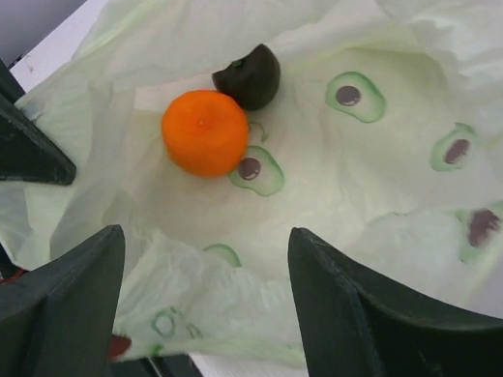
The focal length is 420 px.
Can you see a round orange fruit? Return a boolean.
true

